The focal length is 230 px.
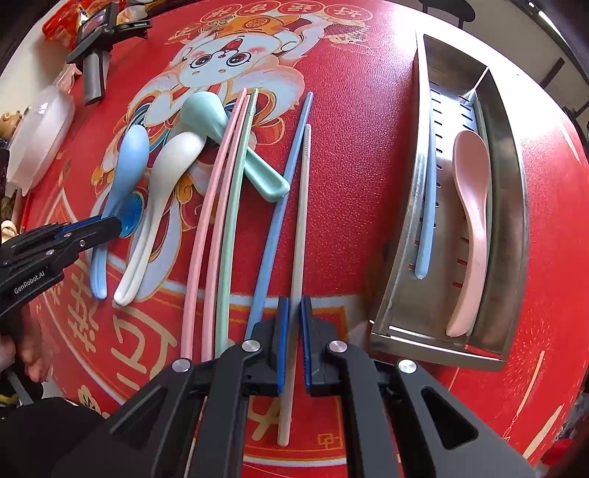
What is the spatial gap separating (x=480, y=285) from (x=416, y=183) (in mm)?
80

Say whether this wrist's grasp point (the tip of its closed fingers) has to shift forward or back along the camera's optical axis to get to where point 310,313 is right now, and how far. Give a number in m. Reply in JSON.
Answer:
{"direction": "back", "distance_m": 0.025}

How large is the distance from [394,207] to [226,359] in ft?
0.42

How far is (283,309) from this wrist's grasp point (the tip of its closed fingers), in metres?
0.02

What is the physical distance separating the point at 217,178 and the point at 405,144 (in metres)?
0.14

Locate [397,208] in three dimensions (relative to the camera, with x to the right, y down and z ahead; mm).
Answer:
(69, -24, 136)

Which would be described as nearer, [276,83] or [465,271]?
[465,271]

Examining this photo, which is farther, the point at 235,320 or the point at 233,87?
the point at 233,87

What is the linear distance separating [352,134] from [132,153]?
167 mm

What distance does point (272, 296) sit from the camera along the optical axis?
0.13 meters

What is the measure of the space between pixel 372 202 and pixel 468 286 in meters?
0.08

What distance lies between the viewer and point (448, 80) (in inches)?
6.03

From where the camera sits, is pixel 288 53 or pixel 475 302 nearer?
pixel 475 302

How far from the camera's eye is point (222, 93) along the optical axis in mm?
168

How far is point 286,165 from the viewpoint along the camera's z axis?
0.473ft

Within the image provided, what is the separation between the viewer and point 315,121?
6.02 inches

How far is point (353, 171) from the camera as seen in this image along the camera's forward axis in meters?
0.14

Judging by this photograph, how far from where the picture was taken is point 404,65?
0.16m

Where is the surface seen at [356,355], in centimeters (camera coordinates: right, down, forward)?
(2.3, 4.1, 7.4)

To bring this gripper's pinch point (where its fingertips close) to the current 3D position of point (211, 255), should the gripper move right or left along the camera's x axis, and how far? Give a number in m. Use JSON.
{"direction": "left", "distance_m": 0.051}

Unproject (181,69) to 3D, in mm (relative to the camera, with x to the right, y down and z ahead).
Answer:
(-134, -212, 187)

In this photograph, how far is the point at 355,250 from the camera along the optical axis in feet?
0.44

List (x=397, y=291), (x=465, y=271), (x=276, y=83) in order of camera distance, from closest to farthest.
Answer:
(x=397, y=291)
(x=465, y=271)
(x=276, y=83)

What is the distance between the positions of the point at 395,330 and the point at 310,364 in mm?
74

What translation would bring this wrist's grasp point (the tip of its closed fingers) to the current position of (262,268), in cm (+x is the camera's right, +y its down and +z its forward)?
(-1.9, -2.2, 0.4)

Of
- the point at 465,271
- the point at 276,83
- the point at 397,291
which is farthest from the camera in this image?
the point at 276,83

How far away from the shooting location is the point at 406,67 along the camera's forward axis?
16.0cm
